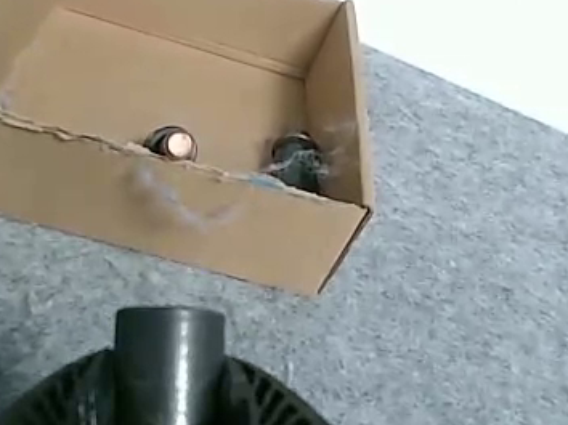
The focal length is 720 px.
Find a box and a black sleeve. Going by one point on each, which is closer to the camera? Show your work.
Box: at (76, 178), depth ~ 24.3 cm
Black sleeve: at (162, 416), depth ~ 11.7 cm
Compare the depths: 11.7 < 24.3
Closer to the camera: black sleeve
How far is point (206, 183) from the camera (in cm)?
23.8
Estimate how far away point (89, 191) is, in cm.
24.7
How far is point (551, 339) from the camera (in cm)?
30.1
